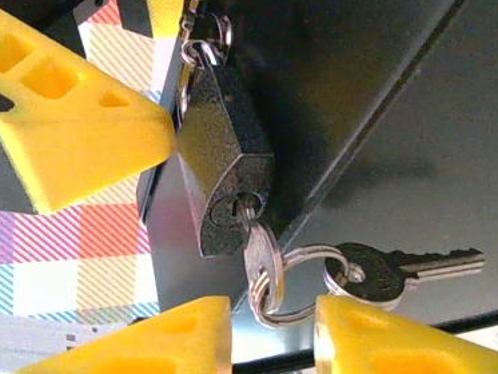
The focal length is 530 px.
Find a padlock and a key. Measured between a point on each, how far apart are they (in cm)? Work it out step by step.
Padlock: pixel (223, 146), depth ≈ 11.0 cm
Key: pixel (381, 275), depth ≈ 10.9 cm
Difference in the image plane ≈ 4.3 cm
Depth difference = 11.0 − 10.9 = 0.1 cm
Straight-line distance = √(difference in the image plane² + depth difference²) = √(4.3² + 0.1²) = 4.3 cm
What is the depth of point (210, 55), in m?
0.126
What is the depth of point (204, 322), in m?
0.079
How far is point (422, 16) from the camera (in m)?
0.072
